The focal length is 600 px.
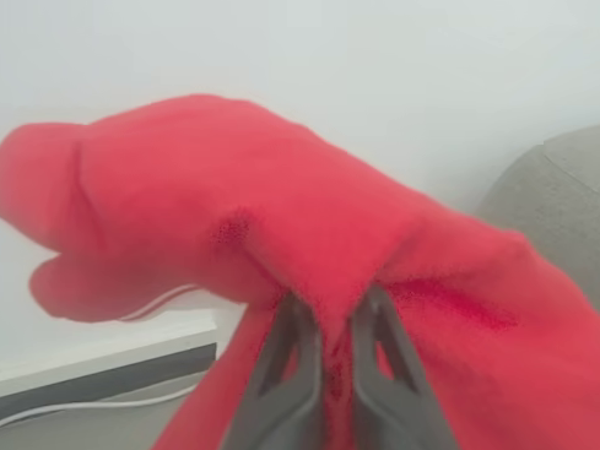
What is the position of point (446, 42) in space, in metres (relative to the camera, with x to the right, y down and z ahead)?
(0.167, -0.207, 0.679)

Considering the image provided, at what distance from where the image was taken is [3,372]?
700mm

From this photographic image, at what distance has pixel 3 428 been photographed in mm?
702

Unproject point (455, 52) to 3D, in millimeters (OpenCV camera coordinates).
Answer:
(181, -199, 688)

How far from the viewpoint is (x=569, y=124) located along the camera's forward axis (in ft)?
2.71

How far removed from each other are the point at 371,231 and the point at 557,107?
79.2cm

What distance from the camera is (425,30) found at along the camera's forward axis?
2.163ft

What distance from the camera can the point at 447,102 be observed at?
725mm

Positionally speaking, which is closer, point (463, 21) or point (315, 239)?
point (315, 239)

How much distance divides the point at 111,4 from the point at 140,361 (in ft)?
1.41

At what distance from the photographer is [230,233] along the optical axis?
0.340ft

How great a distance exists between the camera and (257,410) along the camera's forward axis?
0.08 metres

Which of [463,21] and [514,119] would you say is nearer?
[463,21]

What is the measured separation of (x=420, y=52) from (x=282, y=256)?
62.3 cm

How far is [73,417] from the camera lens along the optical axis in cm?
72.2

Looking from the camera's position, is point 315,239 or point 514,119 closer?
point 315,239

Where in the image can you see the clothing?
[495, 332]

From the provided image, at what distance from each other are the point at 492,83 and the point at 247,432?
0.73 m
